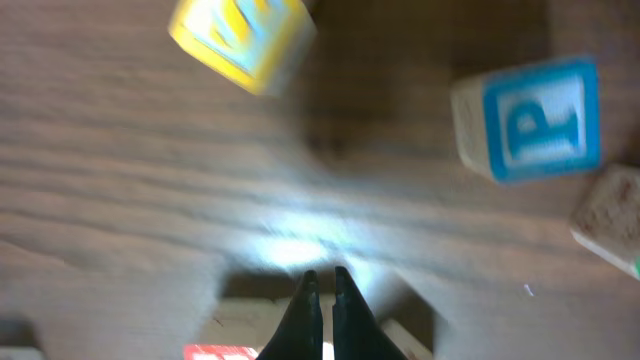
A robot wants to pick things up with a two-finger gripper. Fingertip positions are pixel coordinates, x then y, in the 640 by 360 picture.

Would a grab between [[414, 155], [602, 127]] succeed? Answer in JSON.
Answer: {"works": true}

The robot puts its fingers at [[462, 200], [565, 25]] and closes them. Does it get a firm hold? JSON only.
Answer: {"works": true}

